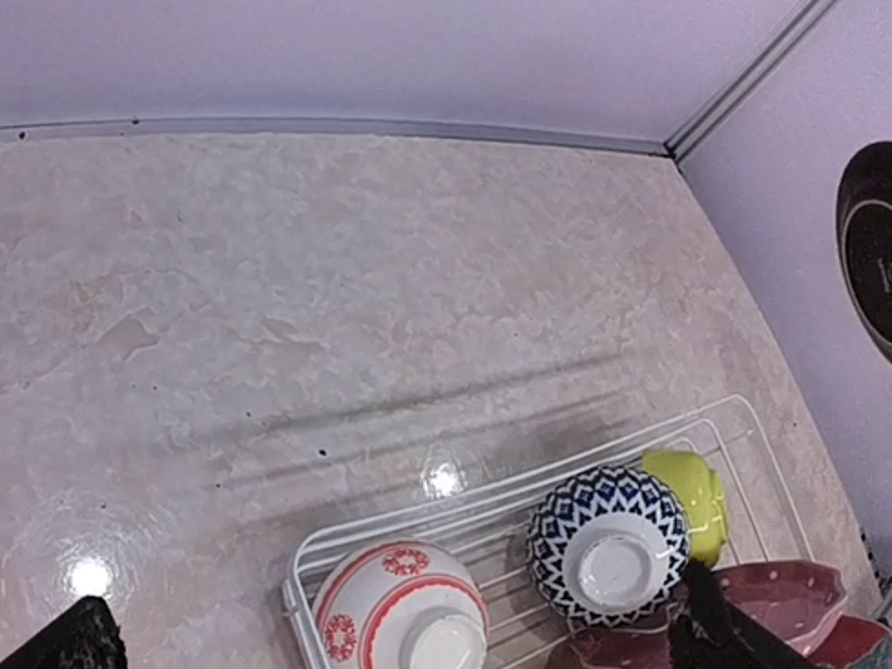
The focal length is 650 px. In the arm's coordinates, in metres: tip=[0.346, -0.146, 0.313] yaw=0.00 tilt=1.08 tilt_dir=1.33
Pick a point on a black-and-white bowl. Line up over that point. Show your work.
Black-and-white bowl: pixel (608, 533)
Spot straight below the gripper: (188, 666)
Gap right in the image ≈ 0.231 m
Gap up in the image ≈ 0.076 m
Image right, in the arm's axes = (cos(yaw), sin(yaw)) = (cos(0.00), sin(0.00)) = (1.000, 0.000)
Image up, in the arm's axes = (-sin(yaw), cos(yaw)) = (0.000, 1.000)
Move = gap right * image right + gap up * image up = 0.231 * (1.000, 0.000) + 0.076 * (0.000, 1.000) = (0.231, 0.076) m
Goal = tip + move = (0.346, -0.146) + (0.231, 0.076) = (0.577, -0.070) m
Length of the move = sqrt(0.231^2 + 0.076^2) = 0.243 m
Lined up before moving (within 0.02 m)? 0.243 >= 0.02, so no
